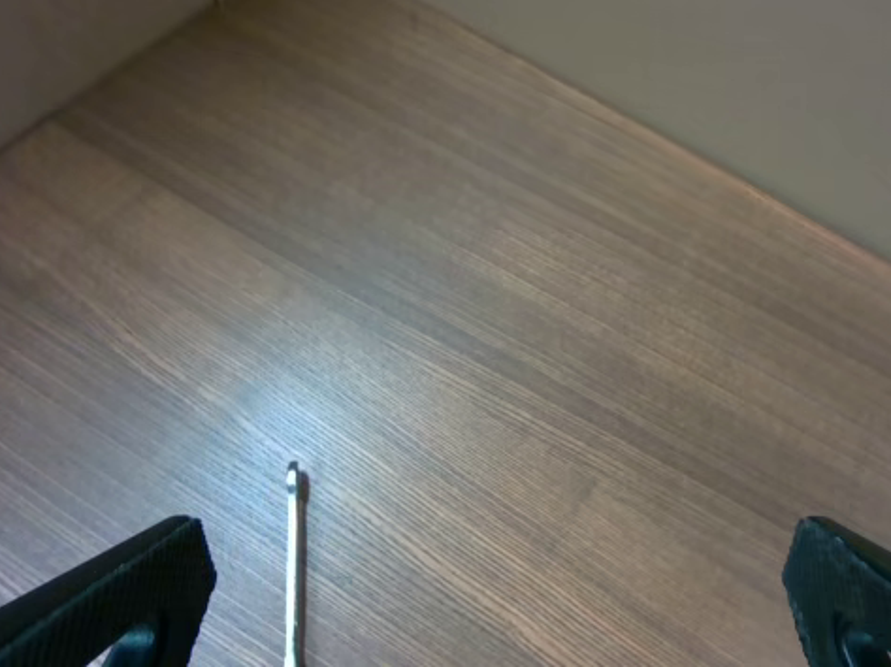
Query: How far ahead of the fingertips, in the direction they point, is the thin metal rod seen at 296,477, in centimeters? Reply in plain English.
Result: The thin metal rod seen at 296,477 lies ahead of the gripper tips, along the gripper axis, by 20.6 centimeters.
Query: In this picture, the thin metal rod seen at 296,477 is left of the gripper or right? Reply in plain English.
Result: The thin metal rod seen at 296,477 lies to the gripper's left.
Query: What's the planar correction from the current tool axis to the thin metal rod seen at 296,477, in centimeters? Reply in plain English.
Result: The alignment correction needed for the thin metal rod seen at 296,477 in the gripper's own frame is 12.0 centimeters to the left and 15.8 centimeters down.
